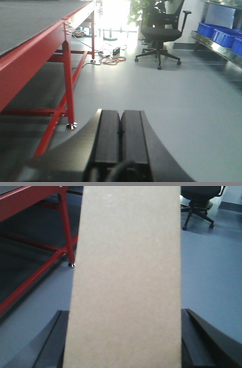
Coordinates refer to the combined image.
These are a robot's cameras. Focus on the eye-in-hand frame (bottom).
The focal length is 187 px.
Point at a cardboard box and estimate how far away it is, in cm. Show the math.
Position in the image: (127, 273)
Edge pixels: (73, 277), (180, 277)
Apparent span = 180 - 73 = 107 px
Physical span: about 4.6 cm
Distance from the camera = focal length * physical span / apparent span = 187 * 4.6 / 107 = 8.0 cm
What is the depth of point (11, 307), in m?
1.140
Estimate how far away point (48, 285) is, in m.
1.283
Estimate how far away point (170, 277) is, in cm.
8.1
